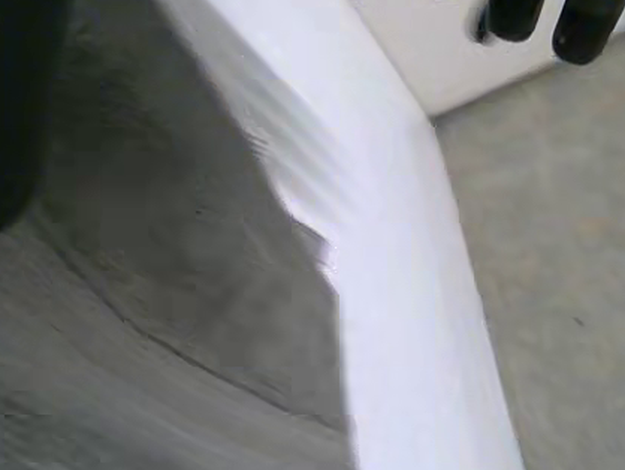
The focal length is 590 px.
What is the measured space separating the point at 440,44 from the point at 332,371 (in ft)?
1.816

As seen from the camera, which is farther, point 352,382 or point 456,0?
point 456,0

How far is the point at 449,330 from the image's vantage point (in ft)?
1.832

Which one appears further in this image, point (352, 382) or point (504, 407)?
point (504, 407)

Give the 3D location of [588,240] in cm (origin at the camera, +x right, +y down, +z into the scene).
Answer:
(32.1, 0.6, 67.4)

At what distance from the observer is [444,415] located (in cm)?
46.1

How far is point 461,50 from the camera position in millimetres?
762

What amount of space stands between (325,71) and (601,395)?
427 millimetres

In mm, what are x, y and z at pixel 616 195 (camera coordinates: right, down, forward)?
(360, -47, 679)

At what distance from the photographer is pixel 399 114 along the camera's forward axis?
2.288 ft

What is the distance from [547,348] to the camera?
647 mm

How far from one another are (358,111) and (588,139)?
35.9 centimetres

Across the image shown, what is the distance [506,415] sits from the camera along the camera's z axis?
2.057 ft

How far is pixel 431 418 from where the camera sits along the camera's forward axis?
0.434 meters

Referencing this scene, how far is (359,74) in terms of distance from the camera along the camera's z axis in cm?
59.8

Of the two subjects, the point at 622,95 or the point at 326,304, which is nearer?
the point at 326,304

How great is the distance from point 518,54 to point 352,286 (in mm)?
540
